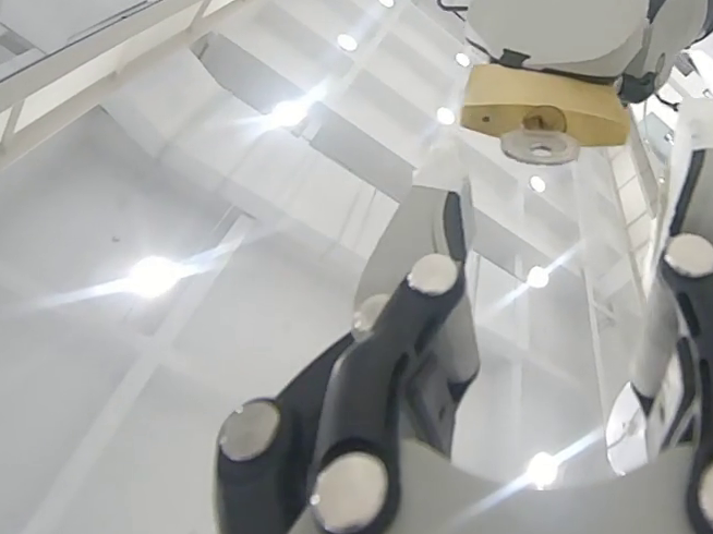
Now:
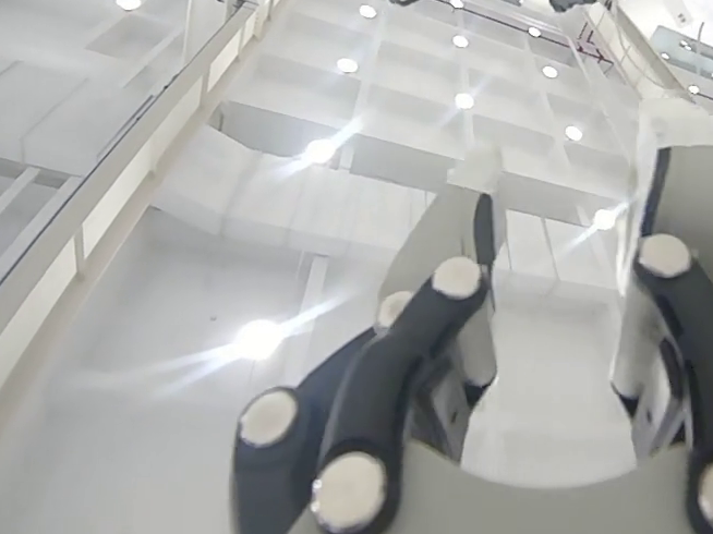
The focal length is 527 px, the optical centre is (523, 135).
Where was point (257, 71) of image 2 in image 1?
[258, 16]
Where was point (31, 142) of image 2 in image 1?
[9, 0]
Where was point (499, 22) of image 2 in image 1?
hidden
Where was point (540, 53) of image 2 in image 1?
hidden
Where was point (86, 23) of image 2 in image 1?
out of view
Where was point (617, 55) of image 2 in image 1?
hidden
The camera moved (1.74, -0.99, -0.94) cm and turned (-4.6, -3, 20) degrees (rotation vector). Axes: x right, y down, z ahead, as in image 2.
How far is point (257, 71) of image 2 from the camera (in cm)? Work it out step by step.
In image 1: (258, 16)
Lens distortion: small
With the camera's turn undone = (258, 16) rotated by (4.6, 3, -20) degrees = (256, 68)
Disparity in y = 68 - 71 = -3 px, too small to triangulate
Depth by eye ~ 470.6 cm
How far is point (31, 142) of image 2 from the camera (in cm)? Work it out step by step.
In image 1: (9, 0)
Lens distortion: too large to triangulate
Depth by eye ~ 311.2 cm
